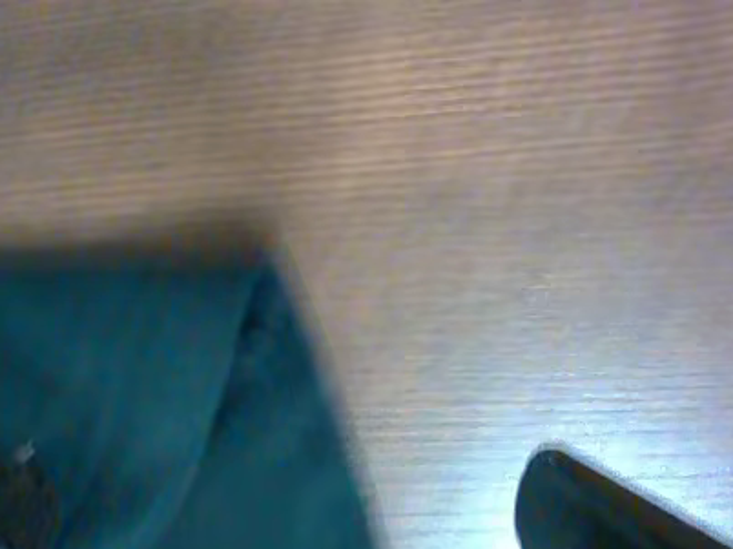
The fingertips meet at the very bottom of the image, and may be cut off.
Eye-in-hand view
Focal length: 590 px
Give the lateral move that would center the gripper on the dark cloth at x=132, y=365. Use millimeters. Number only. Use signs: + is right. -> -43
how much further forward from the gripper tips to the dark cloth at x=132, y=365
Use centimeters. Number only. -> 7.5
